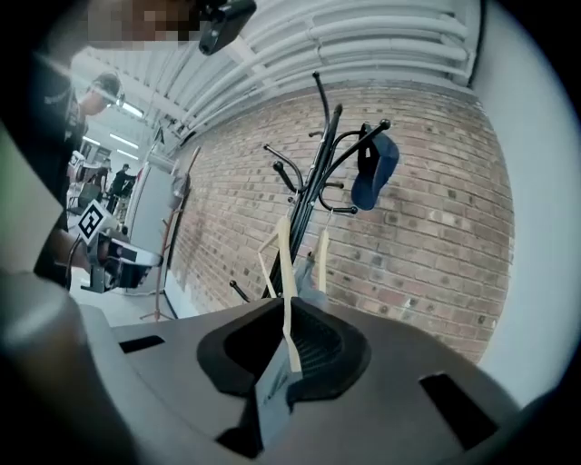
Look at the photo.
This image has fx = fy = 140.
I'm wondering how far the surface at (311, 113) is from the black coat rack at (321, 173). No need to be exact. Write numbers in words.

thirty-one inches

I'm wondering how far the surface at (382, 162) is from the surface at (185, 247). No need to be exact. Write numbers in words.

sixty-eight inches

I'm wondering how far the surface at (238, 120) is from the surface at (179, 231). No need to be exact. Write numbers in words.

sixty inches

I'm wondering how far the surface at (321, 244) is from the surface at (280, 102). No need to be exact. Write numbers in words.

fifty-seven inches

Measure how much further back the surface at (311, 113) is relative to the black coat rack at (321, 173). No need to be exact. Write numbers in words.

seventeen inches

What depth would a depth sensor at the camera report for the surface at (179, 231)? No need to be exact. Write numbers in words.

fifty-seven inches

